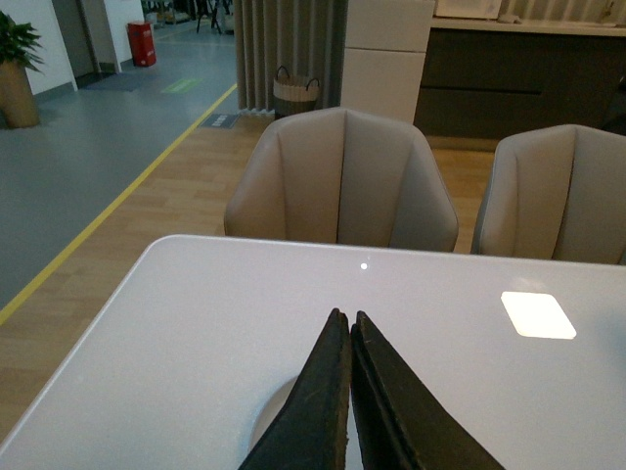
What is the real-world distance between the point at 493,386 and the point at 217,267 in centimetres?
45.7

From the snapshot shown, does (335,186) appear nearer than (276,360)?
No

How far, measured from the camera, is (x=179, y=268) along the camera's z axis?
673 mm

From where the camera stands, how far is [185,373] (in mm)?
484

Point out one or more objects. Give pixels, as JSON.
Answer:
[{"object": "plate", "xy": [266, 419]}]

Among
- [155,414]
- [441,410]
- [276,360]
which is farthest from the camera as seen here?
[276,360]

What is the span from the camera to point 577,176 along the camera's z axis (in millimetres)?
798

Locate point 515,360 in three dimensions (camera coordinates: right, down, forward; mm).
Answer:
(268, 158, 511)

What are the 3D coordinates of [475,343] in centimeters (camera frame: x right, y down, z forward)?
(22.6, 14.1, 53.7)

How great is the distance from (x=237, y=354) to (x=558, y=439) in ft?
1.255

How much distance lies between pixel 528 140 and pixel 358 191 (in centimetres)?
35.7

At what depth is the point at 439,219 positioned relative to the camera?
0.756 meters

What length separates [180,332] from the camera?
544 mm

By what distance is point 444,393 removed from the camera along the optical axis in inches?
18.44

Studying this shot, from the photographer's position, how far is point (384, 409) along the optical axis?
0.222 ft

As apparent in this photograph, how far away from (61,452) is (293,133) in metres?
0.625

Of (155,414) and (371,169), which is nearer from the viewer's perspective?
(155,414)

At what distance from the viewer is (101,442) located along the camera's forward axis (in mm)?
411
